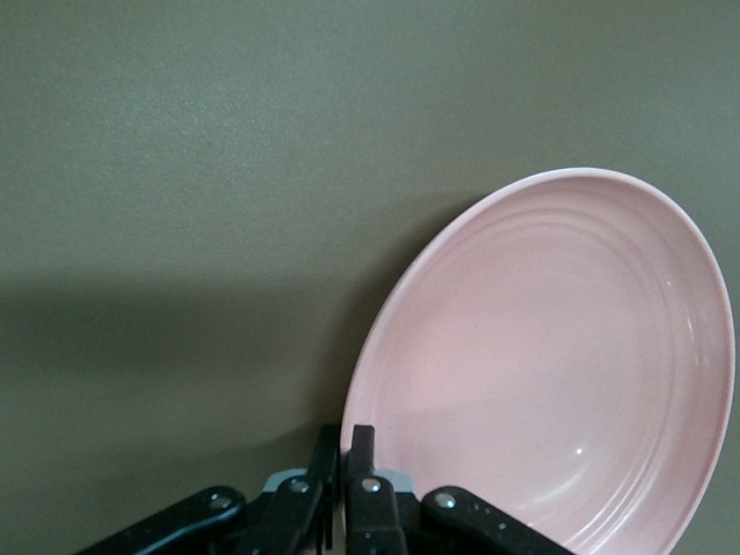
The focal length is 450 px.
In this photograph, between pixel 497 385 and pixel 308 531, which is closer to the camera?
pixel 308 531

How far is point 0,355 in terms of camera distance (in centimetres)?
12.7

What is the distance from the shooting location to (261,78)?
5.65 inches

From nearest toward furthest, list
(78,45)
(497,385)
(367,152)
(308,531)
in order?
(308,531) < (78,45) < (367,152) < (497,385)

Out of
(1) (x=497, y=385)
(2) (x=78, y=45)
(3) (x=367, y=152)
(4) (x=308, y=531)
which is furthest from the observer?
(1) (x=497, y=385)

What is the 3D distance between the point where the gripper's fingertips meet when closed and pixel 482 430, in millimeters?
60

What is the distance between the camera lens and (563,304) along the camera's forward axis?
7.51 inches

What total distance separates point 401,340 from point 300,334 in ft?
0.120

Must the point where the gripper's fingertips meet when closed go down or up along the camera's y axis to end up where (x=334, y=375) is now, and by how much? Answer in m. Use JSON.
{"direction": "up", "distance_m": 0.028}

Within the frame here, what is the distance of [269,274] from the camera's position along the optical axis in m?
0.152

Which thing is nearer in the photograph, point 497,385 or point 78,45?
point 78,45

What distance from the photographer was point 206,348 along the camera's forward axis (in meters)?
0.147

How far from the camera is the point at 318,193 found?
155mm

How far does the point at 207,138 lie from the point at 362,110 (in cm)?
5.3

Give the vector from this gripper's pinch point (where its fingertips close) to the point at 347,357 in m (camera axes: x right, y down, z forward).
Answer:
(0.001, -0.035, 0.001)

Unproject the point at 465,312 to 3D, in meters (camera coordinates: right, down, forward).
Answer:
(0.036, 0.012, 0.174)

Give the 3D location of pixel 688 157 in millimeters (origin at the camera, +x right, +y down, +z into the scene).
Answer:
(156, -62, 220)

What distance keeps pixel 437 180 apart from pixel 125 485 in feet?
0.491

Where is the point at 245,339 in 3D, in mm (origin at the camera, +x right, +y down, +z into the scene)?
(-43, 19, 151)

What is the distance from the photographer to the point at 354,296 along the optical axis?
0.537ft

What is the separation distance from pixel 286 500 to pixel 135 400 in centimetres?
6.3

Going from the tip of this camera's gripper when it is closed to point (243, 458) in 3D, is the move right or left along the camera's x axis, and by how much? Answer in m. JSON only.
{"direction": "left", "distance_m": 0.035}

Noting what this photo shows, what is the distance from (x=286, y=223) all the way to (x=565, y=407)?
14.7 centimetres

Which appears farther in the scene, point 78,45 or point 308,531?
point 78,45

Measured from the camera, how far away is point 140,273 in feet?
0.450

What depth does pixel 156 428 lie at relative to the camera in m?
0.144

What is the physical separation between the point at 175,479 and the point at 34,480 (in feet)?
0.128
